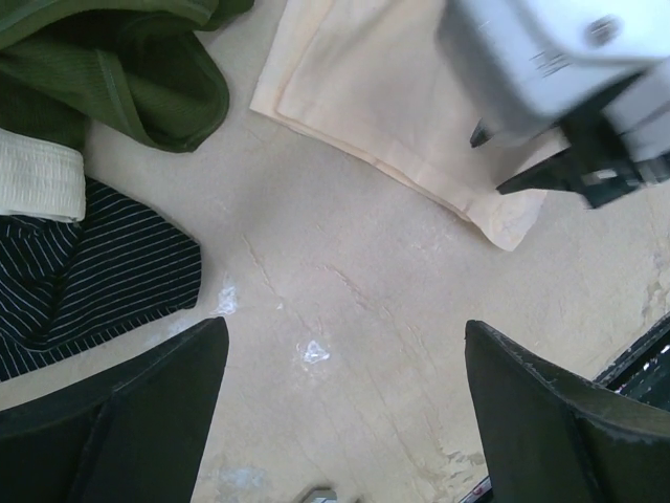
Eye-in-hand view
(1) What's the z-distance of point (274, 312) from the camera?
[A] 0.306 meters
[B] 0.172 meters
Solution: [A]
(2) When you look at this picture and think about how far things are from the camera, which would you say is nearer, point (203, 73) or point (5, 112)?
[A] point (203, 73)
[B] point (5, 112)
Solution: [B]
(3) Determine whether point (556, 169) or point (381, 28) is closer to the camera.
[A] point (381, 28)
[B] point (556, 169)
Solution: [B]
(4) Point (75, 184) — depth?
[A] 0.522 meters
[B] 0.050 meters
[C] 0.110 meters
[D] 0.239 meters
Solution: [D]
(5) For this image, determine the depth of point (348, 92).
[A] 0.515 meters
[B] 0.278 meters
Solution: [B]
